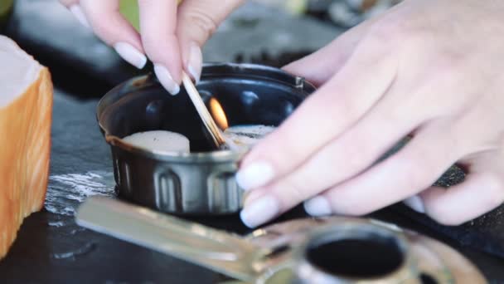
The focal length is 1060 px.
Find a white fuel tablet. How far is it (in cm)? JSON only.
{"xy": [159, 141], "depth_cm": 41.8}
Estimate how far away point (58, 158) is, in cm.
45.8
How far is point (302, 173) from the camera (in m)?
0.38
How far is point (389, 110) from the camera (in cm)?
38.3
